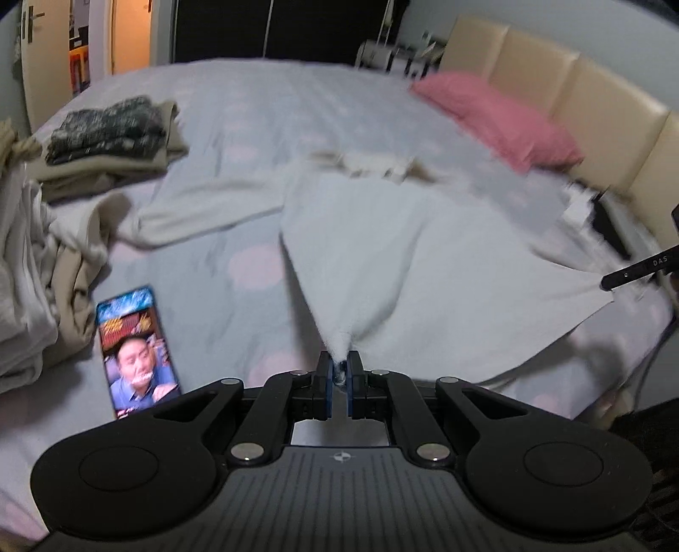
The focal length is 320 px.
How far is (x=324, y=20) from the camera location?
5.841 feet

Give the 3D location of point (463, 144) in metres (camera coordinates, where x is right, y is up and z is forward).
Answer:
(0.383, 0.435, 0.871)

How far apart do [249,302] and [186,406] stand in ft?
0.853

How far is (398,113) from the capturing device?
936 mm

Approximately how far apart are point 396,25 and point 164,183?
260.3 centimetres

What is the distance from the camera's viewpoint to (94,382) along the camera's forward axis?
8.92 inches

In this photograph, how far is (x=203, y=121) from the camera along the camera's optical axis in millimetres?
633

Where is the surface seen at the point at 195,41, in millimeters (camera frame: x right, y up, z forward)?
(-1066, 1772, 1620)

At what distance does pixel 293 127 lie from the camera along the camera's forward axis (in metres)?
0.679

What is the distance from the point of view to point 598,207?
649 millimetres

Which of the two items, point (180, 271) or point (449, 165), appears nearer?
point (180, 271)

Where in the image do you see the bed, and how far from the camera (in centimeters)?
(237, 237), 39.1 centimeters

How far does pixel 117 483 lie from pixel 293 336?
0.277 m

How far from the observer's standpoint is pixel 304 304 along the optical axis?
1.126 ft

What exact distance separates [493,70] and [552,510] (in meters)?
1.795

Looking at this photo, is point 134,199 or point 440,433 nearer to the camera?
point 440,433

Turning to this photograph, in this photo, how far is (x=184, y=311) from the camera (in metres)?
0.306

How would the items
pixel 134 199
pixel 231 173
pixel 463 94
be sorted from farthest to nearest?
pixel 463 94
pixel 231 173
pixel 134 199
